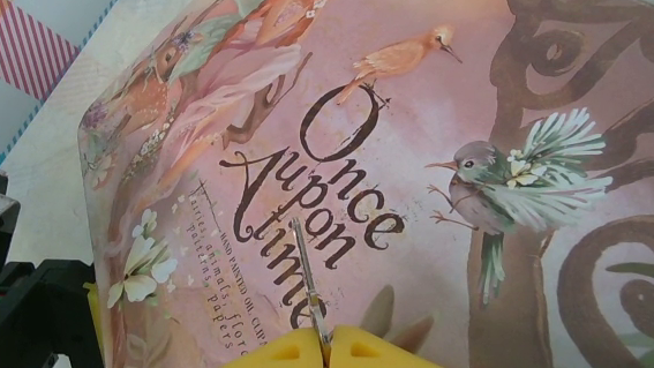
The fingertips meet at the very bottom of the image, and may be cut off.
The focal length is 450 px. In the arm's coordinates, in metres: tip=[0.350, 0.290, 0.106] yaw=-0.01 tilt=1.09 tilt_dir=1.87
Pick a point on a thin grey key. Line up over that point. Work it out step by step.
Thin grey key: pixel (309, 279)
Spot straight below the gripper: (350, 361)
Error right in the image: about -0.010 m
Error up in the image: about 0.021 m
Image right, in the arm's axes = (cos(yaw), sin(yaw)) = (cos(-0.01), sin(-0.01)) = (1.000, -0.010)
Image up, in the arm's axes = (-sin(yaw), cos(yaw)) = (0.010, 1.000)
Move = error right * image right + error up * image up = -0.010 * (1.000, -0.010) + 0.021 * (0.010, 1.000) = (-0.010, 0.021) m
Goal = tip + move = (0.350, 0.290) + (-0.010, 0.021) = (0.340, 0.311) m
Length of the move = sqrt((-0.010)^2 + 0.021^2) = 0.023 m
Lined up before the move (within 0.02 m)? 0.023 >= 0.02, so no
